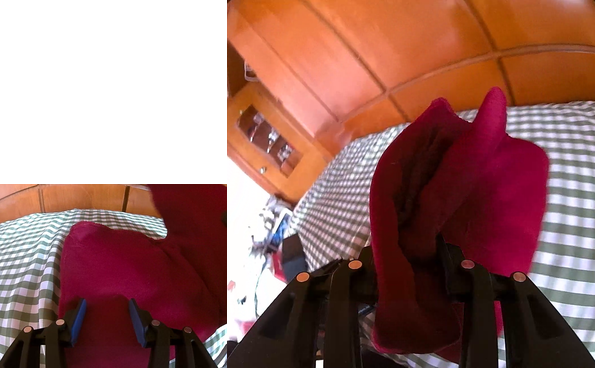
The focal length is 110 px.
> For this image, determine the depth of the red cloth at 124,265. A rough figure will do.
17 centimeters.
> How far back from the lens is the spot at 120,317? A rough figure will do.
12 centimeters.
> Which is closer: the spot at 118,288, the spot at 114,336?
The spot at 114,336.
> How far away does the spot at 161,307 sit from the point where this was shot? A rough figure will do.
13 centimeters.
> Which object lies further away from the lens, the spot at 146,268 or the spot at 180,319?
The spot at 146,268.
